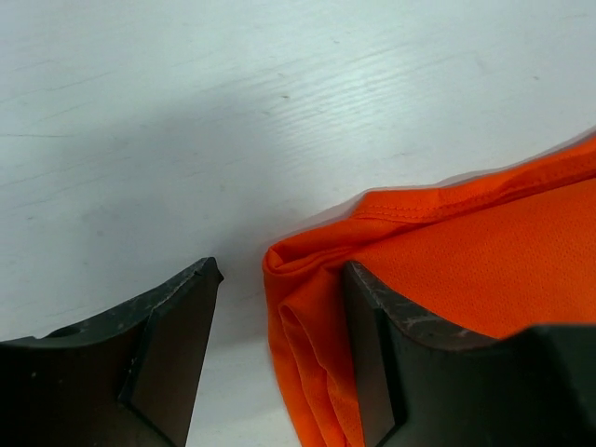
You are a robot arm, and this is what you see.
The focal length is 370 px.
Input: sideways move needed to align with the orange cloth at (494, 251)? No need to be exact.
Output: 9 cm to the right
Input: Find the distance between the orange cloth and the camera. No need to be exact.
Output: 14 cm
